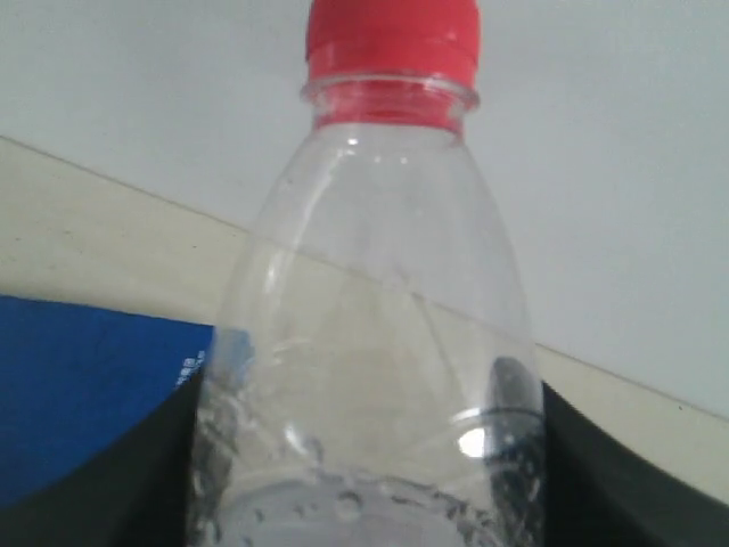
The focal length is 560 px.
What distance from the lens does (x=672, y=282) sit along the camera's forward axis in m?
0.25

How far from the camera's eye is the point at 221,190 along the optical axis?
33.8 centimetres

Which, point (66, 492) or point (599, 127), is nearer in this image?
point (66, 492)

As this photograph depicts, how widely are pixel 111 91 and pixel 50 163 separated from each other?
0.402ft

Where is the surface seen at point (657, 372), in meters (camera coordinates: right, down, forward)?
(0.158, 0.066, 0.303)

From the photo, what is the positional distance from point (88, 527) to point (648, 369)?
12.00 inches

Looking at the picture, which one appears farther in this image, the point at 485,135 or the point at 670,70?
the point at 485,135

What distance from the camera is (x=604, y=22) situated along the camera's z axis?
175 mm

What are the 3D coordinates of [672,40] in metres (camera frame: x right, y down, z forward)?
(0.094, -0.063, 0.171)

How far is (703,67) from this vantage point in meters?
0.17

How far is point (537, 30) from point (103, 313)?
0.853ft

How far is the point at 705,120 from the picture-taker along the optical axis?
189 millimetres

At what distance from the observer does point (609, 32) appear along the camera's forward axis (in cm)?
17.7

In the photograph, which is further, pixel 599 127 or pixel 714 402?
pixel 714 402

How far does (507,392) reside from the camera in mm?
103

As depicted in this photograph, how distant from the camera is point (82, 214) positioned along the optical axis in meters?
0.37

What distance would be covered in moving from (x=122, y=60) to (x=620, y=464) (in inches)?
11.13
